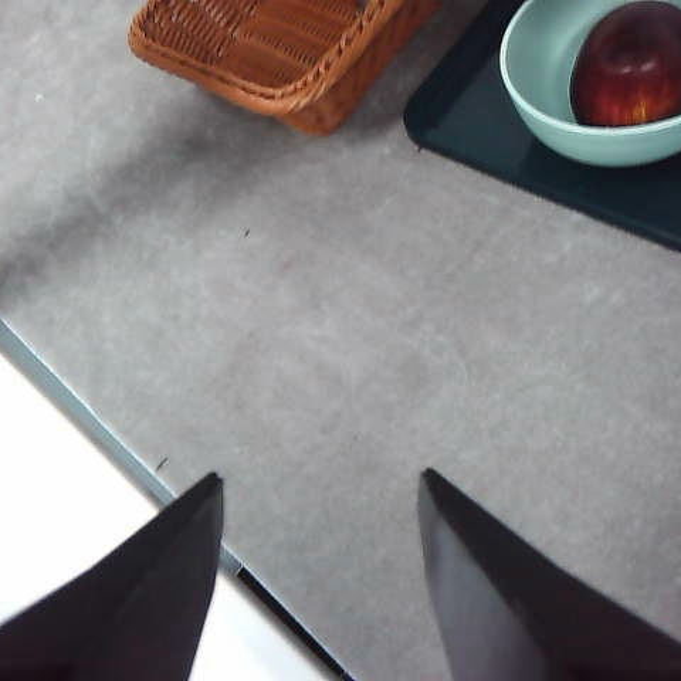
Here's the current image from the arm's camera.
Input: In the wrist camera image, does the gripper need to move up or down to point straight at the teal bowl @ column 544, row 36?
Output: up
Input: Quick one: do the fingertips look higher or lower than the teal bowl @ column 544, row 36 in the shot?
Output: lower
